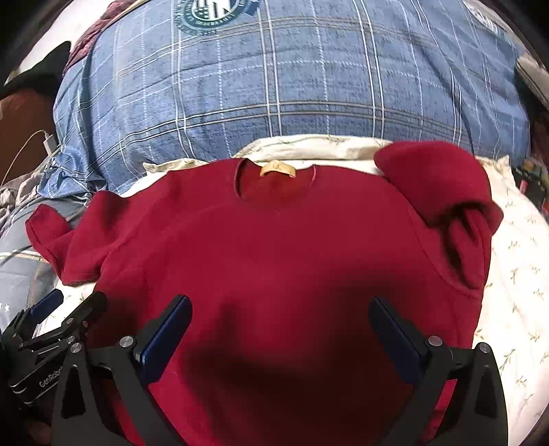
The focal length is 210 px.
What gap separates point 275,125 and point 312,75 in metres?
0.093

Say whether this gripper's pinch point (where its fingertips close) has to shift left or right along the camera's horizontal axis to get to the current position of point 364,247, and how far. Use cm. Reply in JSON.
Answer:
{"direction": "right", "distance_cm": 6.4}

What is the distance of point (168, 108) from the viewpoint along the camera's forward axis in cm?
26.0

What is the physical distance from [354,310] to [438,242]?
95 millimetres

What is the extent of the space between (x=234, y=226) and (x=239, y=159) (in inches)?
5.03

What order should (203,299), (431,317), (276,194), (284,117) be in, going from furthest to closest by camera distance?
(284,117) > (276,194) > (203,299) > (431,317)

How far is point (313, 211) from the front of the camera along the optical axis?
18.2cm

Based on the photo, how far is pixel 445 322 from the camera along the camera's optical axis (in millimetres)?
92

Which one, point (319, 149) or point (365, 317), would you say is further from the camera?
point (319, 149)

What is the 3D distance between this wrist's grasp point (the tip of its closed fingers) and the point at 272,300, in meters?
0.008

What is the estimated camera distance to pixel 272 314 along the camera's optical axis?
0.410ft

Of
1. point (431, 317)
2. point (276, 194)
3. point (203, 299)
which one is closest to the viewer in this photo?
point (431, 317)

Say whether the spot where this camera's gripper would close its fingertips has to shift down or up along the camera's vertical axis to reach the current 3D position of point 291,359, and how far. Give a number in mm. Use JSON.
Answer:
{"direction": "down", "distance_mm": 34}

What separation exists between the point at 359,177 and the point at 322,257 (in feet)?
0.395

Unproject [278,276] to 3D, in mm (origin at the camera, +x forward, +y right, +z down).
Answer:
(142, 1, 29)

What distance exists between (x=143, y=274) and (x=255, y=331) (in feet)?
0.350

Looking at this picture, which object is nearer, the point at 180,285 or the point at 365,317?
the point at 365,317

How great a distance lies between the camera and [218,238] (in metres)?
0.172

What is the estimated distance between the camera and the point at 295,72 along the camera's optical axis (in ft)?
0.754

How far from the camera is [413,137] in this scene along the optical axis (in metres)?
0.252

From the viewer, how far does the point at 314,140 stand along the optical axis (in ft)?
0.875

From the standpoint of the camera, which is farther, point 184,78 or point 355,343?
point 184,78

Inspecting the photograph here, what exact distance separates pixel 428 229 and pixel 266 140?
9.07 inches

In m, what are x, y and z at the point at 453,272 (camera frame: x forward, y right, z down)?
(0.114, 0.131, 0.029)

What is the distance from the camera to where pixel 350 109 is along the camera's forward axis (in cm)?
24.8

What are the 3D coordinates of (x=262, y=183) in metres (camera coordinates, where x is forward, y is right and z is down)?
(0.241, -0.018, -0.059)

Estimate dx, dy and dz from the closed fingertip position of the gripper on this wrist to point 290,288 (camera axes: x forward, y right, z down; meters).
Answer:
(0.006, 0.008, 0.000)
